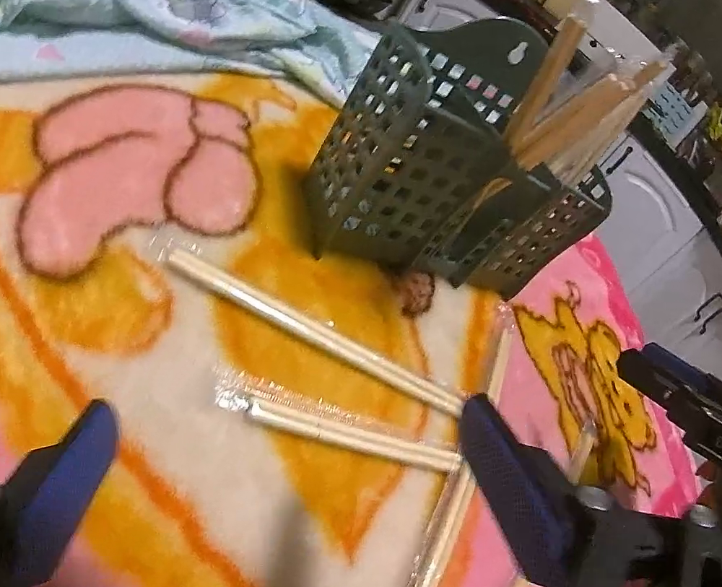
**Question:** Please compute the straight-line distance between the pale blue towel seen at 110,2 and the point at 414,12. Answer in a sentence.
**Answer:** I get 52.6 inches.

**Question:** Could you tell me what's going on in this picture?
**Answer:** A gripper reaches over a colorful cartoon-print blanket where wrapped pairs of wooden chopsticks lie near a dark green basket holding more of them.

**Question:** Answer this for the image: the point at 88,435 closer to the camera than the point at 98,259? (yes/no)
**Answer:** Yes.

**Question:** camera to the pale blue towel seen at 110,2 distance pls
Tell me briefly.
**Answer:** Looks like 9.8 inches.

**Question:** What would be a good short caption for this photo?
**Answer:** Wrapped chopsticks and a basket on a cartoon blanket

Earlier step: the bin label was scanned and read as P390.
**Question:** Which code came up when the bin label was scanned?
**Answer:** The bin label was read as P390.

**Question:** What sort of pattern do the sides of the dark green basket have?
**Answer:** A grid of small square holes

